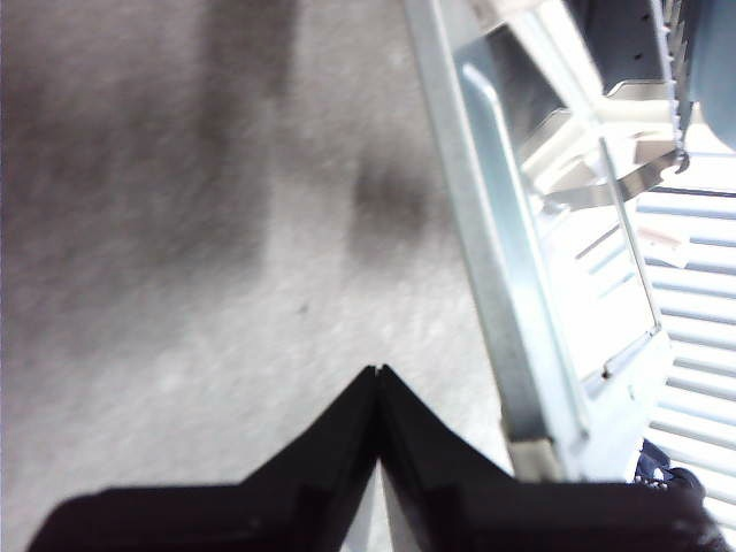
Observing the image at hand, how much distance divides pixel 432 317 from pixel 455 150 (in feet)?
0.628

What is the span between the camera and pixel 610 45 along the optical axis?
278 mm

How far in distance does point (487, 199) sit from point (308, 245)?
96mm

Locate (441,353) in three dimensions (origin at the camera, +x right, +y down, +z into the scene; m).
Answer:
(0.038, 0.046, 0.309)

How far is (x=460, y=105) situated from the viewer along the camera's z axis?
10.5cm

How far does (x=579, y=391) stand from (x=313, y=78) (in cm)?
12.7

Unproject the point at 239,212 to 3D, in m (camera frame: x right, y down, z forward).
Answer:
(-0.041, -0.020, 0.158)

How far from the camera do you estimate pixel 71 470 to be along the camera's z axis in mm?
128

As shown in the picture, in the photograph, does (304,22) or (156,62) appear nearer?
(156,62)

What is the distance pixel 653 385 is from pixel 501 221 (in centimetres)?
19.7

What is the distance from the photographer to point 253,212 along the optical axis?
0.535ft

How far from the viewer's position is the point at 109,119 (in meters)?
0.121

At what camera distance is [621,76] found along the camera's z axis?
0.291 m

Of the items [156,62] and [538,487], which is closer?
[538,487]

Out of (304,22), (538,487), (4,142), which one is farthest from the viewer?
(304,22)

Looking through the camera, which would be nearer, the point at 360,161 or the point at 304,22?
the point at 304,22

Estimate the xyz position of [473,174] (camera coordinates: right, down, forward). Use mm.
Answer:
(19, -21, 105)

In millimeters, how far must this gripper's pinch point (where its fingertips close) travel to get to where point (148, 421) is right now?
67

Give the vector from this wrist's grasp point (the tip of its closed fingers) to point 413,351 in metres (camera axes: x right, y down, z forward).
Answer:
(0.018, 0.010, 0.153)

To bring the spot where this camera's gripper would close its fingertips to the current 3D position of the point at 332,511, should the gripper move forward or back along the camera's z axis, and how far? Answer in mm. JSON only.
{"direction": "back", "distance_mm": 49}

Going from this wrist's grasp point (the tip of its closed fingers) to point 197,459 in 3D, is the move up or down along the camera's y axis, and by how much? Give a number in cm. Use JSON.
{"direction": "down", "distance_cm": 2.7}

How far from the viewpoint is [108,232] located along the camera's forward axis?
0.125 m

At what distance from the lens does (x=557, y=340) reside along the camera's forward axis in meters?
0.123

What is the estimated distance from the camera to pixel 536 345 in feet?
0.358

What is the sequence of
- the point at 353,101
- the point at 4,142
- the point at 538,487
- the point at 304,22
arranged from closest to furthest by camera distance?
the point at 538,487, the point at 4,142, the point at 304,22, the point at 353,101

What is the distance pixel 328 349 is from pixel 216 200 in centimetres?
8.2

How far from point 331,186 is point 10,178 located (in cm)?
10.6
